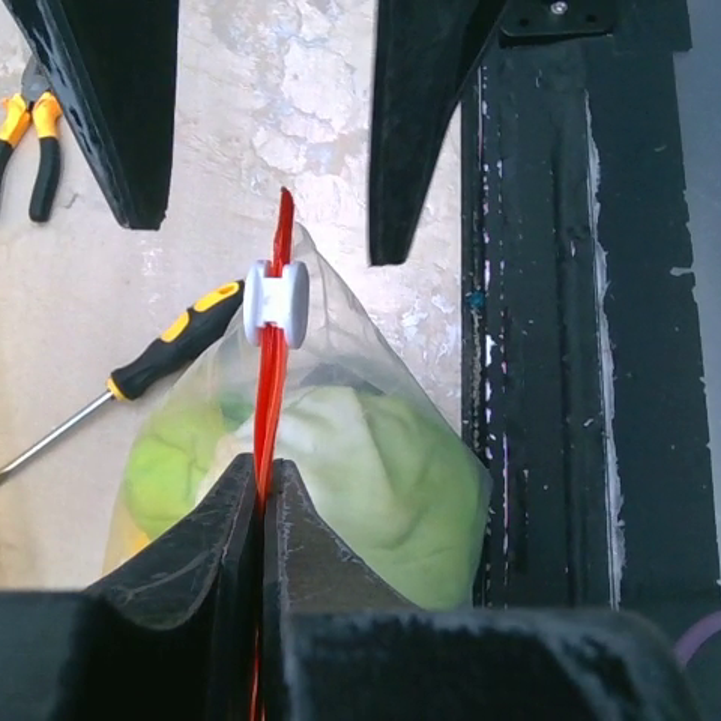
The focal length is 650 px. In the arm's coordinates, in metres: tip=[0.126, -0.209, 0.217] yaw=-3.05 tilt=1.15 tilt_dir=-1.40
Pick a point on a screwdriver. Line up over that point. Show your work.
Screwdriver: pixel (116, 389)
Where the gripper would land: (351, 525)
Gap right in the image ≈ -0.133 m
Gap up in the image ≈ 0.076 m
Image right, in the arm's axes = (cos(yaw), sin(yaw)) = (cos(-3.05), sin(-3.05)) = (-0.996, -0.091)
Image up, in the arm's axes = (-sin(yaw), cos(yaw)) = (0.091, -0.996)
Move = gap right · image right + gap up · image up = -0.133 · (-0.996, -0.091) + 0.076 · (0.091, -0.996) = (0.139, -0.064) m
Target = tip + move = (0.126, -0.209) + (0.139, -0.064) = (0.265, -0.273) m
Distance to move = √(0.139² + (-0.064)²) = 0.153 m
Lined up already (within 0.02 m)? 0.153 ≥ 0.02, so no
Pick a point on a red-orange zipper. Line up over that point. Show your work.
Red-orange zipper: pixel (268, 391)
Where the gripper would land: (351, 525)
Gap right in the image ≈ 0.008 m (measured in the arm's xy plane; from this camera angle, the point appears left of the landing spot)
Gap up in the image ≈ 0.009 m
Image right, in the arm's axes = (cos(yaw), sin(yaw)) = (cos(-3.05), sin(-3.05)) = (-0.996, -0.091)
Image up, in the arm's axes = (-sin(yaw), cos(yaw)) = (0.091, -0.996)
Move = gap right · image right + gap up · image up = 0.008 · (-0.996, -0.091) + 0.009 · (0.091, -0.996) = (-0.007, -0.010) m
Target = tip + move = (0.126, -0.209) + (-0.007, -0.010) = (0.119, -0.219) m
Distance to move = √((-0.007)² + (-0.010)²) = 0.012 m
Lined up already (within 0.02 m)? 0.012 < 0.02, so yes
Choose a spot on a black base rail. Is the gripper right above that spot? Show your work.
Black base rail: pixel (570, 376)
Where the gripper would land: (351, 525)
Gap right in the image ≈ 0.121 m
Gap up in the image ≈ 0.077 m
Image right, in the arm's axes = (cos(yaw), sin(yaw)) = (cos(-3.05), sin(-3.05)) = (-0.996, -0.091)
Image up, in the arm's axes = (-sin(yaw), cos(yaw)) = (0.091, -0.996)
Move = gap right · image right + gap up · image up = 0.121 · (-0.996, -0.091) + 0.077 · (0.091, -0.996) = (-0.114, -0.088) m
Target = tip + move = (0.126, -0.209) + (-0.114, -0.088) = (0.012, -0.297) m
Distance to move = √((-0.114)² + (-0.088)²) = 0.144 m
Lined up (within 0.02 m)? 0.144 ≥ 0.02, so no
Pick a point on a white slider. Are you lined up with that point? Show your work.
White slider: pixel (275, 301)
Where the gripper would land: (351, 525)
Gap right in the image ≈ 0.010 m (measured in the arm's xy plane; from this camera angle, the point appears left of the landing spot)
Gap up in the image ≈ 0.024 m
Image right, in the arm's axes = (cos(yaw), sin(yaw)) = (cos(-3.05), sin(-3.05)) = (-0.996, -0.091)
Image up, in the arm's axes = (-sin(yaw), cos(yaw)) = (0.091, -0.996)
Move = gap right · image right + gap up · image up = 0.010 · (-0.996, -0.091) + 0.024 · (0.091, -0.996) = (-0.008, -0.025) m
Target = tip + move = (0.126, -0.209) + (-0.008, -0.025) = (0.118, -0.234) m
Distance to move = √((-0.008)² + (-0.025)²) = 0.026 m
Lined up (within 0.02 m)? 0.026 ≥ 0.02, so no
